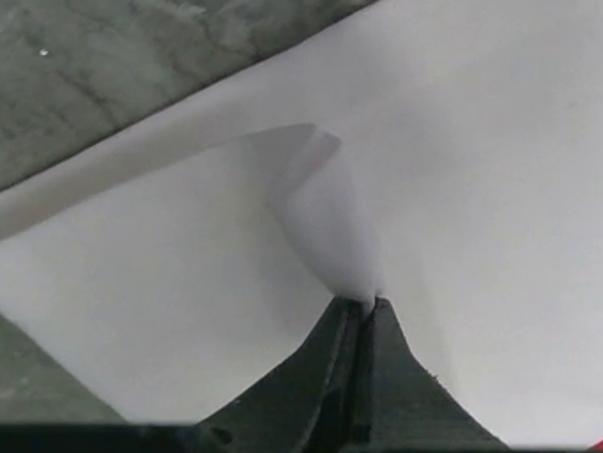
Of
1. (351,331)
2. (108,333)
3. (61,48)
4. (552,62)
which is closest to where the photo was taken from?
(351,331)

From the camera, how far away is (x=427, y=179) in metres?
0.187

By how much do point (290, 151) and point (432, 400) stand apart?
98mm

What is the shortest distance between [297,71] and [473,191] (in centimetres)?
6.3

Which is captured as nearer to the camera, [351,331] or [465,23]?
[351,331]

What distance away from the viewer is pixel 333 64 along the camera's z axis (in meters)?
0.164

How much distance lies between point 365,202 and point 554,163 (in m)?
0.057

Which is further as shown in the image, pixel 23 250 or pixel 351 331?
pixel 23 250

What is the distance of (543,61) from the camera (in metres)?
0.173

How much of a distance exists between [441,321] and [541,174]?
5.8 centimetres

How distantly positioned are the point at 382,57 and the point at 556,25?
4.6 cm

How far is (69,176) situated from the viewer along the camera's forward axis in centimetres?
16.8

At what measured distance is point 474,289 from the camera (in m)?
0.214

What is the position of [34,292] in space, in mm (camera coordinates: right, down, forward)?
(-66, 17, 184)

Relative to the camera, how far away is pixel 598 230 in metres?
0.210

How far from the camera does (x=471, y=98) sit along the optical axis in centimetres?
17.6

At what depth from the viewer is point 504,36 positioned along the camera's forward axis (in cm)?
16.7

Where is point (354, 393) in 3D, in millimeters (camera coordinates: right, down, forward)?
(7, 22, 93)

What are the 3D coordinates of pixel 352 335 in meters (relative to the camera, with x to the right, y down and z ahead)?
(0.009, 0.019, 0.118)

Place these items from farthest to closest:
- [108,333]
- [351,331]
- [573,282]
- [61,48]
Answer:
1. [573,282]
2. [108,333]
3. [61,48]
4. [351,331]

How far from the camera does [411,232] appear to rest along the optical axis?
0.644 ft

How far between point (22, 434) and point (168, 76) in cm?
13.1

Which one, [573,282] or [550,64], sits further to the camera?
[573,282]
